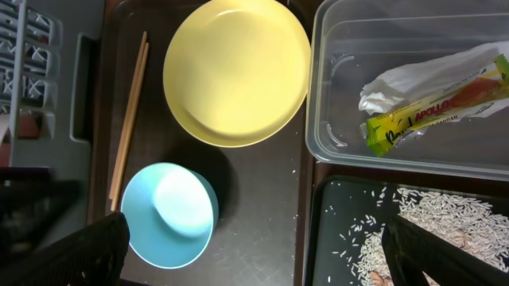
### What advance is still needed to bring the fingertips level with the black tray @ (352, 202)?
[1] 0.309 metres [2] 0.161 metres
[2] 0.161 metres

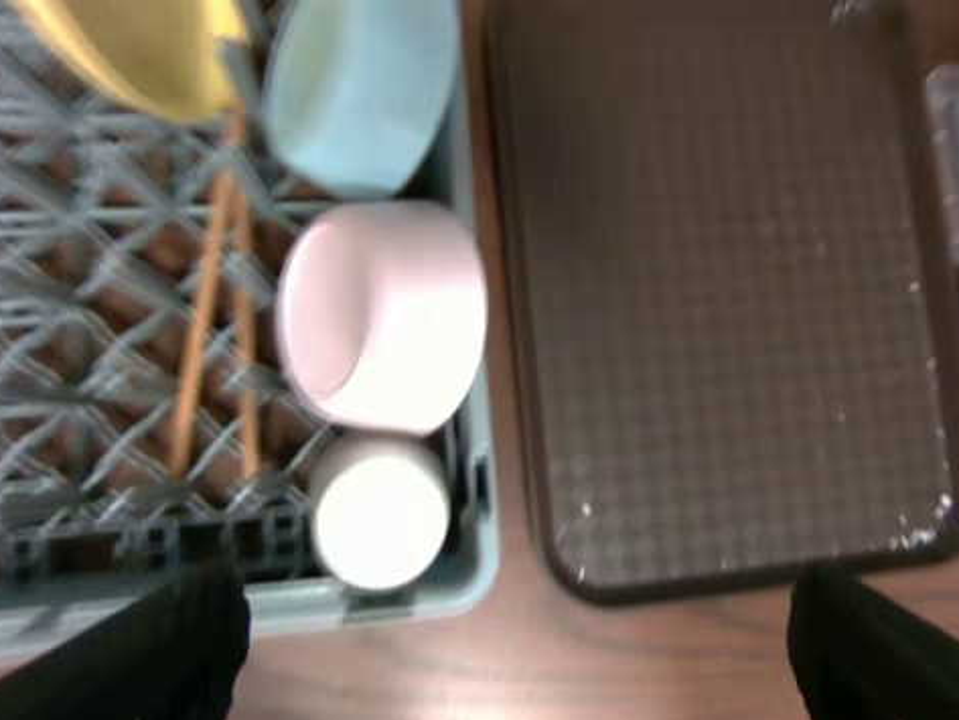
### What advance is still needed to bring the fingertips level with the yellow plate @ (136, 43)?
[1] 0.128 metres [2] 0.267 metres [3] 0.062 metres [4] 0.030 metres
[2] 0.267 metres

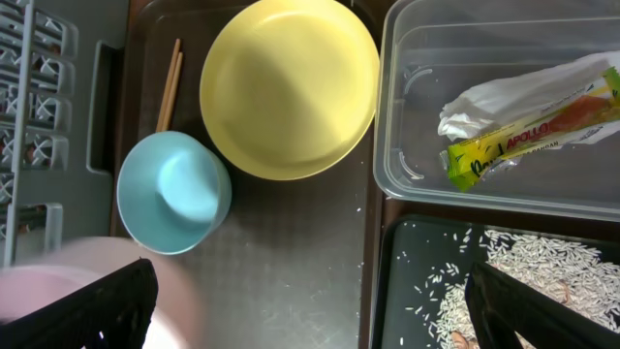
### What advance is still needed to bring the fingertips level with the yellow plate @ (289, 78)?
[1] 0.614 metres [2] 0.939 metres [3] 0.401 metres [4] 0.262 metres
[4] 0.262 metres

